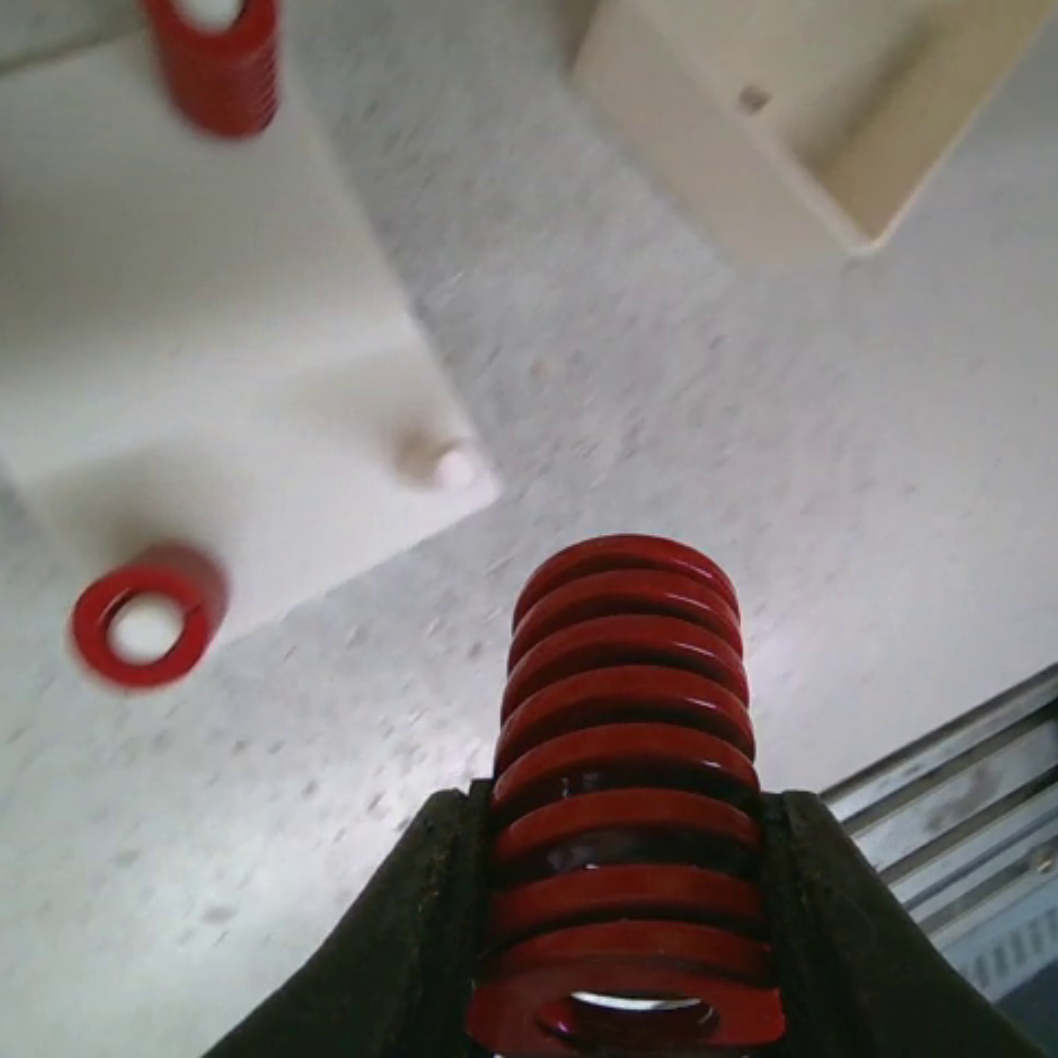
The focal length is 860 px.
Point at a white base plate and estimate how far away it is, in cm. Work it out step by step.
Position in the image: (177, 340)
Edges: (34, 66), (306, 598)
Size in the image = sqrt((306 - 34)^2 + (598 - 66)^2) = 598 px
Actual size ≈ 15.9 cm
Distance = focal length * actual size / size in the image = 860 * 15.9 / 598 = 22.9 cm
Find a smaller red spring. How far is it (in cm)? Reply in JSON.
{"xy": [627, 924], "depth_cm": 7.4}
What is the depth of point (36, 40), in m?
0.236
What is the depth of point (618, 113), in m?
0.282
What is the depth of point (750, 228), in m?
0.288
